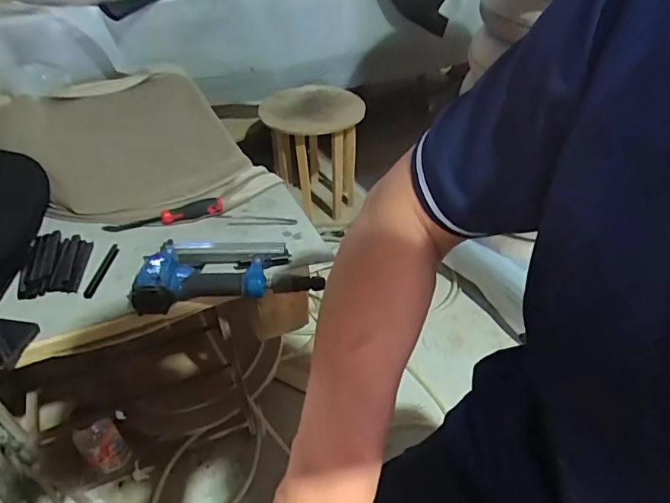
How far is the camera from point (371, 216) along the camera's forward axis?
0.39 meters

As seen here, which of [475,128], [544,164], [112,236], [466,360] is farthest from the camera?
[466,360]

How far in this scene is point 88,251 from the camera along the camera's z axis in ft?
2.50

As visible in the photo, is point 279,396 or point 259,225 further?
point 279,396

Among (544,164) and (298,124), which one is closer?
(544,164)

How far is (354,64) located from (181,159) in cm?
73.8

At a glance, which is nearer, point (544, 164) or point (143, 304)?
point (544, 164)

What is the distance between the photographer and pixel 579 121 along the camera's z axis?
0.27 metres

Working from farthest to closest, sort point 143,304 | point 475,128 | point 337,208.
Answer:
1. point 337,208
2. point 143,304
3. point 475,128

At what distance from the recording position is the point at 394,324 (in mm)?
363

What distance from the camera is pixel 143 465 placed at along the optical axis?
0.97 metres

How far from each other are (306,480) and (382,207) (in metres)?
0.21

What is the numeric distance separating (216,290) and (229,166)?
0.34 metres

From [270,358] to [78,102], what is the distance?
88.5 cm

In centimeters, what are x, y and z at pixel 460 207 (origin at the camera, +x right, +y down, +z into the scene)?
(8.6, -3.1, 33.1)

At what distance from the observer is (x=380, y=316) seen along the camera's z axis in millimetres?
360

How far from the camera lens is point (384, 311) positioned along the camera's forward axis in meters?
0.36

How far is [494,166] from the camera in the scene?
1.033ft

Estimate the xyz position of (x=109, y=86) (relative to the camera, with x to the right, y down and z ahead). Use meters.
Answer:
(-0.636, -0.466, 1.361)

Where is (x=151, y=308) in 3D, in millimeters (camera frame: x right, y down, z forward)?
(-245, 76, 643)

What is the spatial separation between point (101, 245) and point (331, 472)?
621 millimetres

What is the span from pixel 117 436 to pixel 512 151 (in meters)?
0.95

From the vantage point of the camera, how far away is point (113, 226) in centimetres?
82.1
